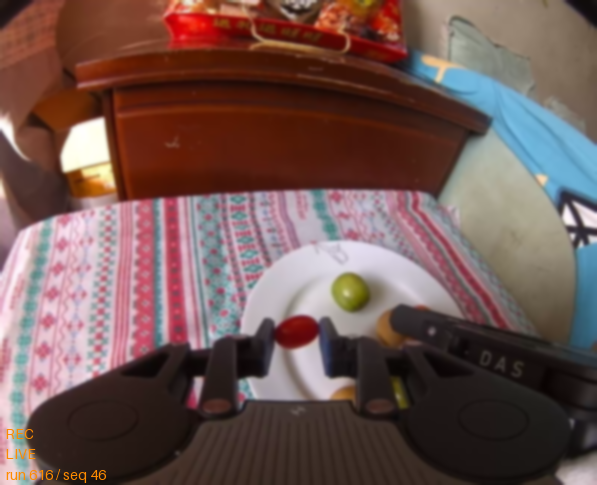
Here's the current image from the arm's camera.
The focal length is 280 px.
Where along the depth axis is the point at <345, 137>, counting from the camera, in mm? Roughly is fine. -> 287
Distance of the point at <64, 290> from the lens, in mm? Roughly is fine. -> 183
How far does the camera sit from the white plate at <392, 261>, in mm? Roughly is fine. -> 268
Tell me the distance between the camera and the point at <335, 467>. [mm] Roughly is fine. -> 40
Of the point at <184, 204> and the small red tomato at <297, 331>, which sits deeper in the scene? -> point at <184, 204>
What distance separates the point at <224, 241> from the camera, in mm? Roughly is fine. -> 257
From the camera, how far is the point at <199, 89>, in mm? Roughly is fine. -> 208
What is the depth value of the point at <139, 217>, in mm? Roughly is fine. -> 242
